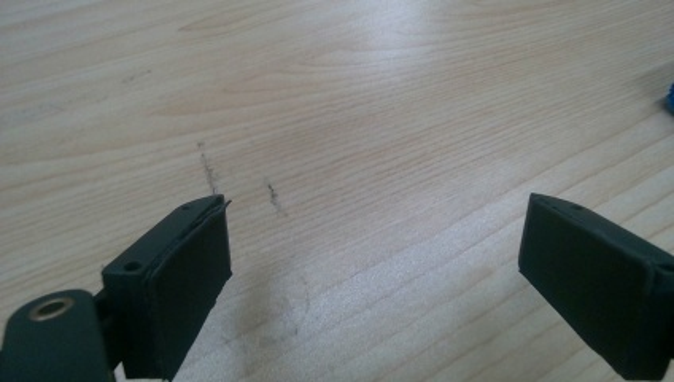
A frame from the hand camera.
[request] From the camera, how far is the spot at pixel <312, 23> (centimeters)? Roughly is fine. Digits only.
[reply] 19
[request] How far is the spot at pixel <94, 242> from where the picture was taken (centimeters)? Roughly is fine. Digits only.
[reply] 12
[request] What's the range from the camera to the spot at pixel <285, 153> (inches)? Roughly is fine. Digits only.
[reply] 6
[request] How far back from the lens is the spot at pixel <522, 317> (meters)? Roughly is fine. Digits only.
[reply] 0.11
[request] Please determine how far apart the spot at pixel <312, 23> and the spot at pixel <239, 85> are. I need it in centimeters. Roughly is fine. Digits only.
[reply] 6
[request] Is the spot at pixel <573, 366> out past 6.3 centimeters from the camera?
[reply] yes
